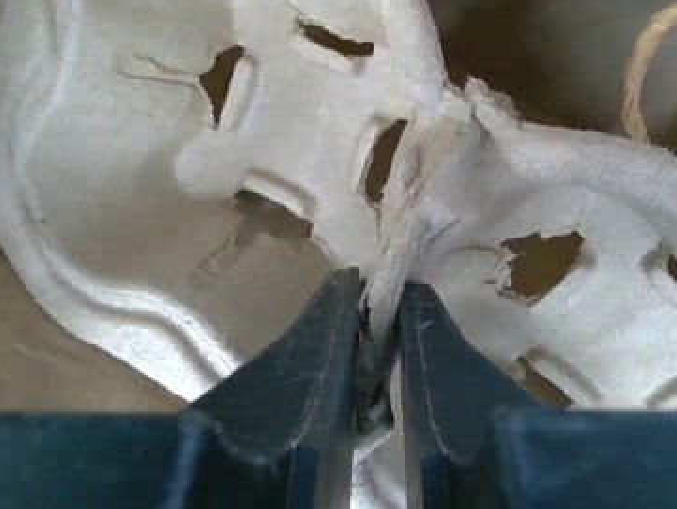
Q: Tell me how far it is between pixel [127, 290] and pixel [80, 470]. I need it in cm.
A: 13.2 centimetres
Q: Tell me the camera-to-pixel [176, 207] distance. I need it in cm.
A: 18.0 centimetres
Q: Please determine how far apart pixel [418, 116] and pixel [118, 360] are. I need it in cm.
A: 9.1 centimetres
